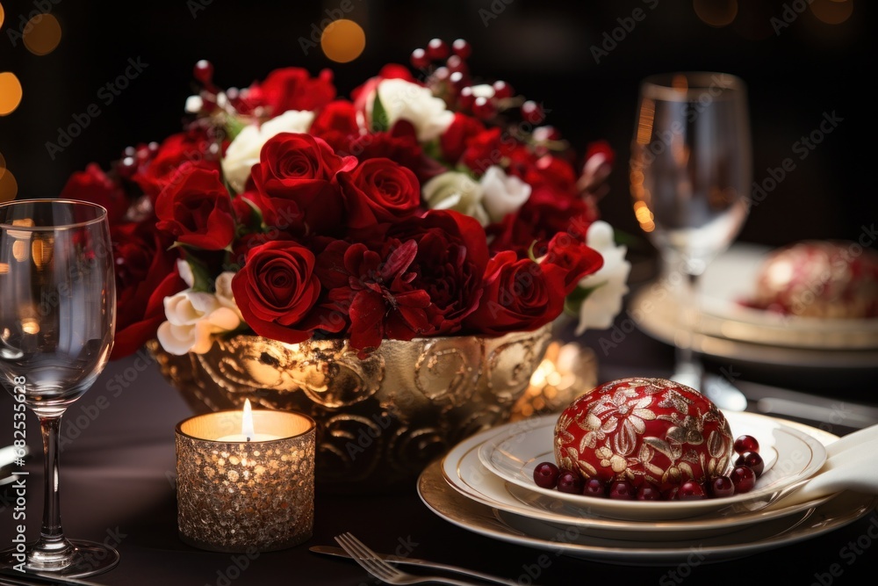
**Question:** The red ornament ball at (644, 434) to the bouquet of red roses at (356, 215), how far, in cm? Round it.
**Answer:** 21cm

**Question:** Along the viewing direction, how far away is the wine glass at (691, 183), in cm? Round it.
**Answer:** 117cm

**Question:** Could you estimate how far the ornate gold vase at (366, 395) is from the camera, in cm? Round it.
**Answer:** 96cm

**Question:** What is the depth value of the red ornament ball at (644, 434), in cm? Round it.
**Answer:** 89cm

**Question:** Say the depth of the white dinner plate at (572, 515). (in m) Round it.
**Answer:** 0.88m

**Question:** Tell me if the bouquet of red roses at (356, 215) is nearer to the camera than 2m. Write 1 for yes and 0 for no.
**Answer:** 1

